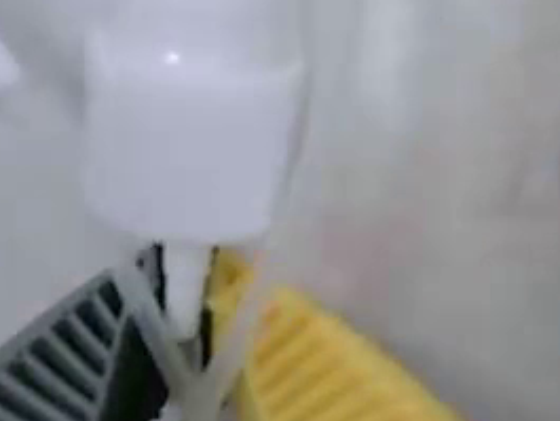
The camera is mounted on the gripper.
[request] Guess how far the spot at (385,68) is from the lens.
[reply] 110 mm
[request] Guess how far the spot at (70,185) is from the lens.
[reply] 122 mm
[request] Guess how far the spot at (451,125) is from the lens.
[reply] 111 mm
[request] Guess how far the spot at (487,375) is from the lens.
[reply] 122 mm
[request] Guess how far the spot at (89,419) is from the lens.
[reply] 99 mm
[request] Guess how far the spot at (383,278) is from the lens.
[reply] 120 mm
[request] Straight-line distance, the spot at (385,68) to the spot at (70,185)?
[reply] 43 mm
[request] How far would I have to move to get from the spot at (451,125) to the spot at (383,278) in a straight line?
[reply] 21 mm
